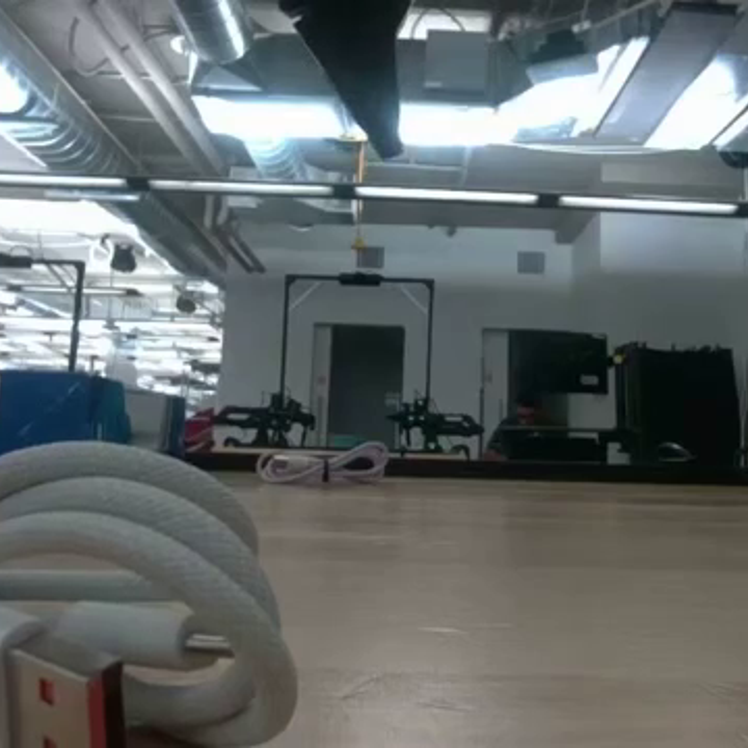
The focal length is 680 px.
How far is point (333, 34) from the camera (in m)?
0.326
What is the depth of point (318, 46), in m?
0.325
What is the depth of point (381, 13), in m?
0.321
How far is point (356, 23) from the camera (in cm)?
33.0
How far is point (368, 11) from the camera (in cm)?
31.4
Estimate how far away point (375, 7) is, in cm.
30.9
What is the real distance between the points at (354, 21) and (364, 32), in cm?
0.7
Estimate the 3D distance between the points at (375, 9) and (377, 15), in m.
0.008
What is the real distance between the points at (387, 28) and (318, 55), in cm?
3.5
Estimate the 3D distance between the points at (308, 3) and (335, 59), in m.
0.061
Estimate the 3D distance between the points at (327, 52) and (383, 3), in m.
0.037
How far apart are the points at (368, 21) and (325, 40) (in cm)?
2.4
